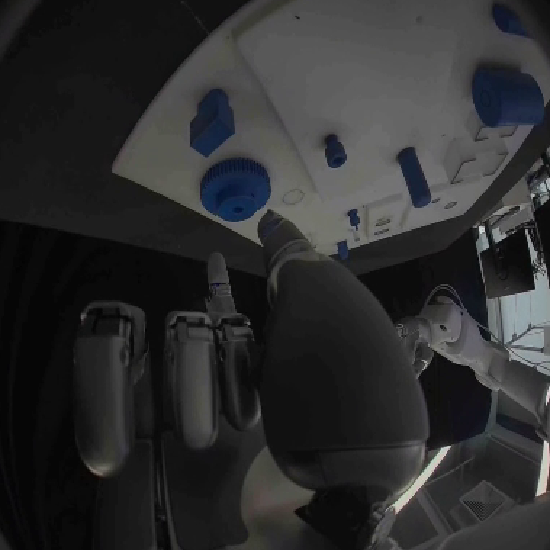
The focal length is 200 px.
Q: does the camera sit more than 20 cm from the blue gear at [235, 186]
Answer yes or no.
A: no
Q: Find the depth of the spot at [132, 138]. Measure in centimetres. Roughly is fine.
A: It's 9 cm away.
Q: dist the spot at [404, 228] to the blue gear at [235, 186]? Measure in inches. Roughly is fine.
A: Best guess: 13 in.
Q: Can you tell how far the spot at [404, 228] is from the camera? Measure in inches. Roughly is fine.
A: Looks like 12 in.
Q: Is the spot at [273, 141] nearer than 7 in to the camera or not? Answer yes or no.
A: yes
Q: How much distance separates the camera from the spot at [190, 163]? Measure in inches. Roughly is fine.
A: The camera is 5 in from the spot at [190, 163].
